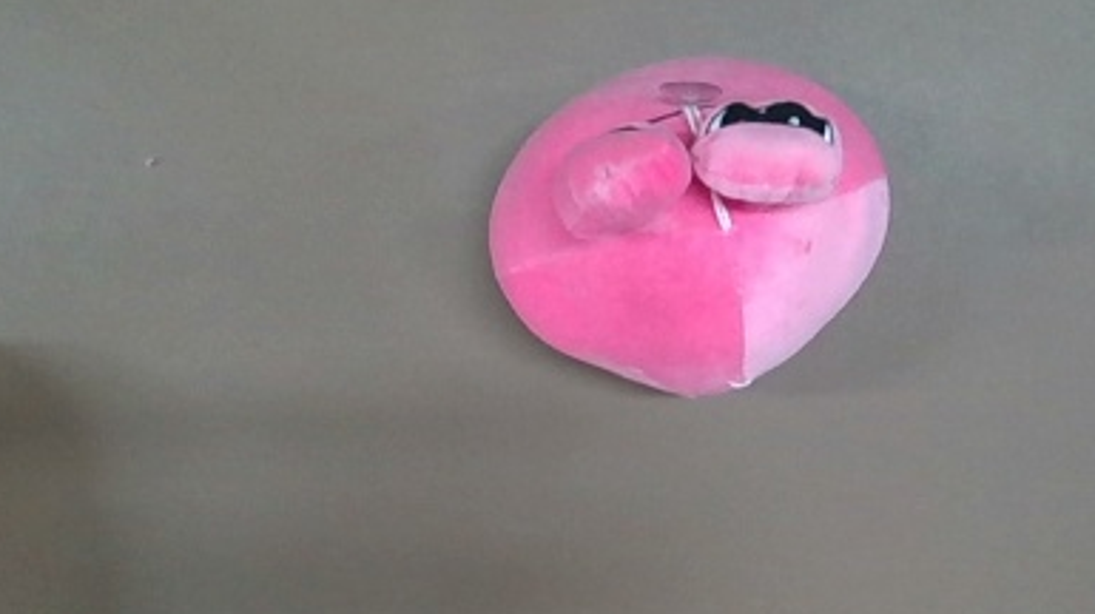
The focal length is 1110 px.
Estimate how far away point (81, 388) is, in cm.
61.6
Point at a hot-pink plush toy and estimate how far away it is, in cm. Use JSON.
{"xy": [692, 214], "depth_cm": 43.5}
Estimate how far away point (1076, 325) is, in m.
0.589
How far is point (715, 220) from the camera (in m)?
0.436
